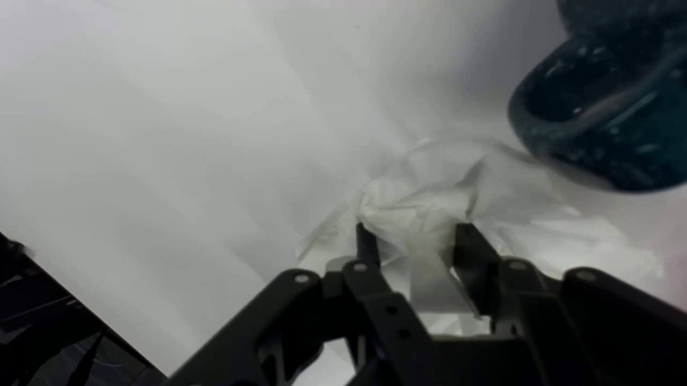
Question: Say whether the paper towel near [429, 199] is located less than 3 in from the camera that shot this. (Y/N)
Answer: N

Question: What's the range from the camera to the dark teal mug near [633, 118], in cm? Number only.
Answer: 9.5

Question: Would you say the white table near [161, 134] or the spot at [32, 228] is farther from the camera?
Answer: spot at [32, 228]

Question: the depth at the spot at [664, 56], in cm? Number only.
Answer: 8.9

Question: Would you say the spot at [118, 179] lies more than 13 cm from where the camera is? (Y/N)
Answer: Y

